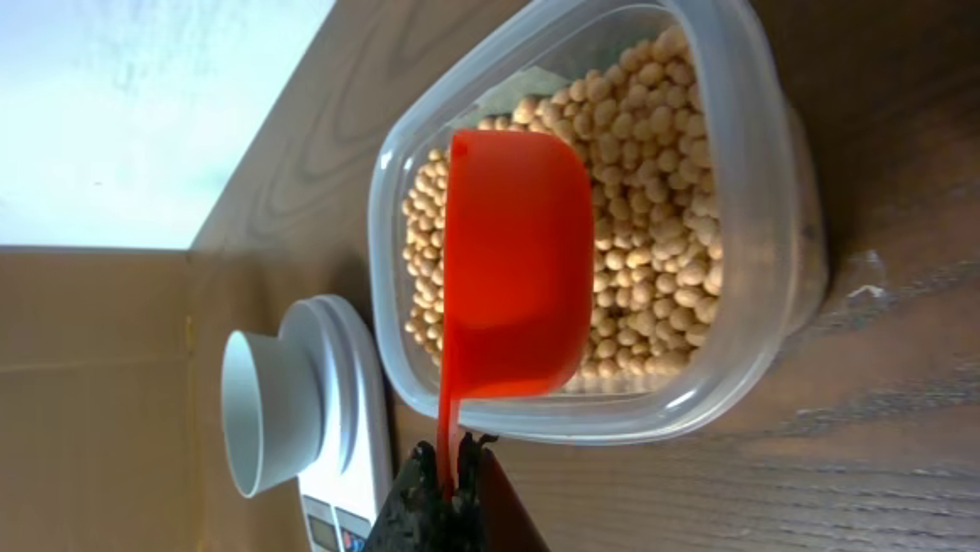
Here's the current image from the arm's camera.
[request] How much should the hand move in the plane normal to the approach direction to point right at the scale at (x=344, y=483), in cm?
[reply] Left by 6.6 cm and down by 21.2 cm
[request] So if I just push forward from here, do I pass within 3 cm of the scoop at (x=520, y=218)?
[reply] No
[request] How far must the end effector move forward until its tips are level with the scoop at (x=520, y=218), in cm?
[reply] ~3.1 cm
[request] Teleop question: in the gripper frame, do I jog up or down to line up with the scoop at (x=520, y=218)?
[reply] Up
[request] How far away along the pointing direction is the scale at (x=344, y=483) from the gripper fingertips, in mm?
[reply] ~232 mm
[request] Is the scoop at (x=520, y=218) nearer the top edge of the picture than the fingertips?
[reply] Yes
